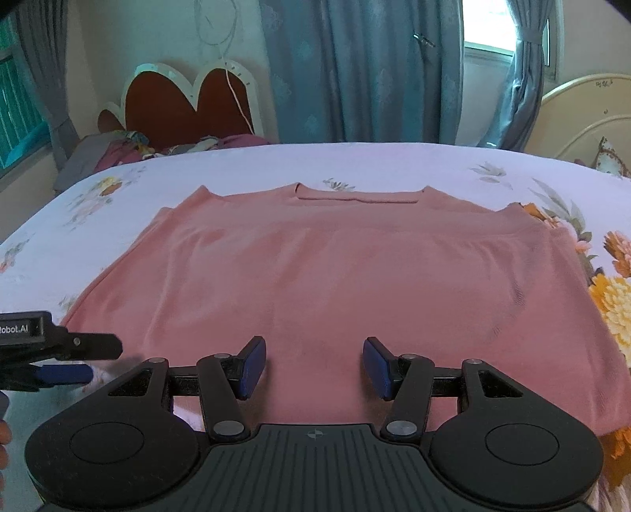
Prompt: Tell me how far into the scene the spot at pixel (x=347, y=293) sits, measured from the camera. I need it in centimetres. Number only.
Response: 23.4

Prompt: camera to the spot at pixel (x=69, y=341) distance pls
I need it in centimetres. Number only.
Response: 13.3

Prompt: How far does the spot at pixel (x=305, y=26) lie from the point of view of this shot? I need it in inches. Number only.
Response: 37.0

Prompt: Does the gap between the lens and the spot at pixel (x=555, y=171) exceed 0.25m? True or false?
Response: True.

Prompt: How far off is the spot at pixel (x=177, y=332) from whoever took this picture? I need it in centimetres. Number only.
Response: 22.1

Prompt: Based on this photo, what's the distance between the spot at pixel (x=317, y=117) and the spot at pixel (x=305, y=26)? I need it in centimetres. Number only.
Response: 44.9

